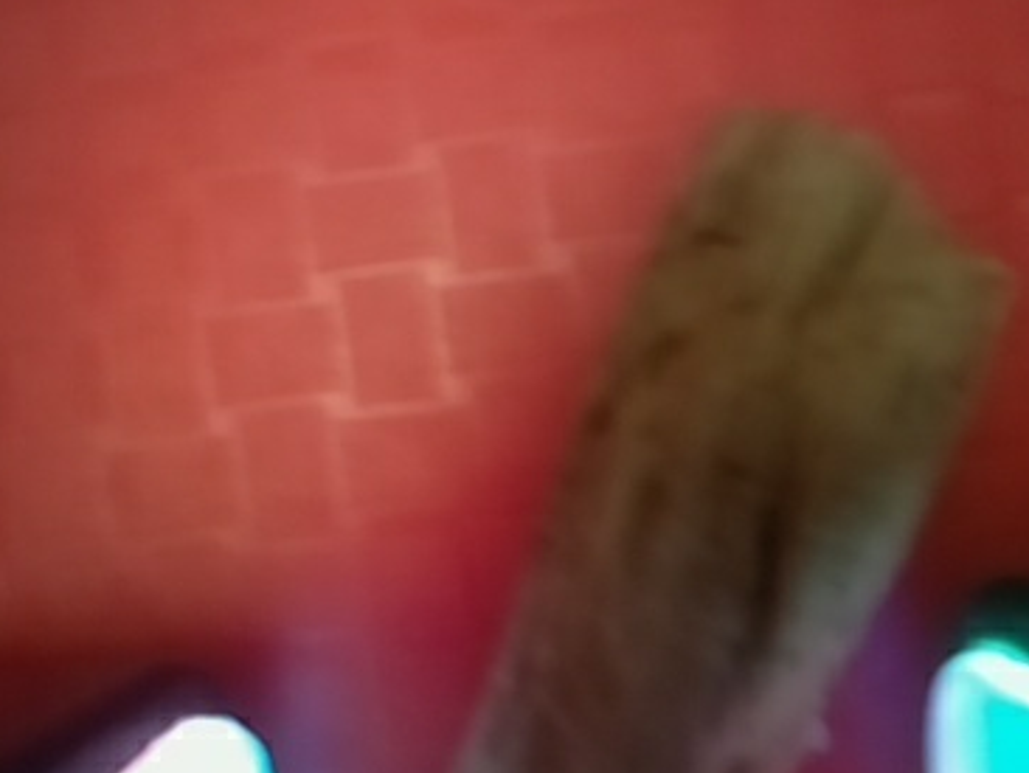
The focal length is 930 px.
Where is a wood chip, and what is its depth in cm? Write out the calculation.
Location: (715, 608)
Edge pixels: (537, 558), (842, 672)
Apparent span = √((842 − 537)² + (672 − 558)²) = 326 px
True span ≈ 2.4 cm
Depth = focal length × true span / apparent span = 930 × 2.4 / 326 = 6.8 cm
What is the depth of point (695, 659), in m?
0.07
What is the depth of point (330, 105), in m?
0.07
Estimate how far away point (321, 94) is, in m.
0.07
